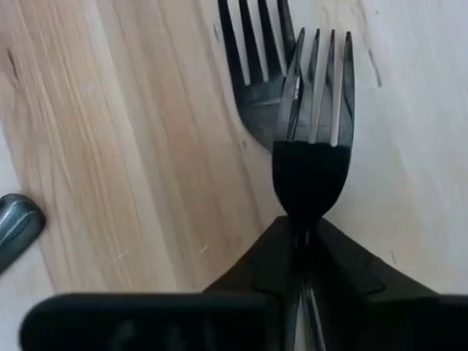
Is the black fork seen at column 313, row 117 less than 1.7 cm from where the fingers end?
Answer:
nope
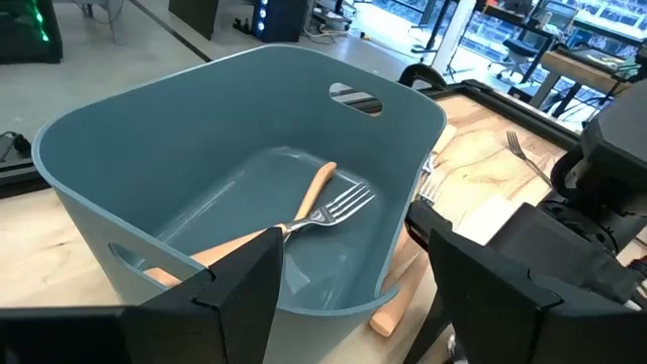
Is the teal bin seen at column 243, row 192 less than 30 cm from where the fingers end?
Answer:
yep
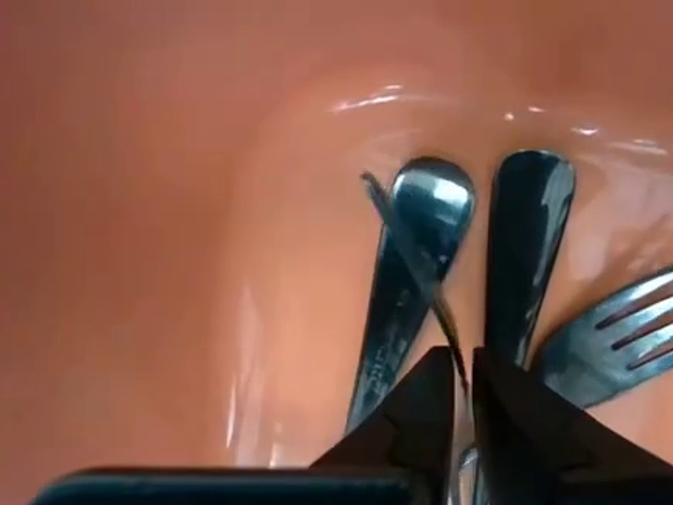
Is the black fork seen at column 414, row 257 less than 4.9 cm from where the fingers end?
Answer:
yep
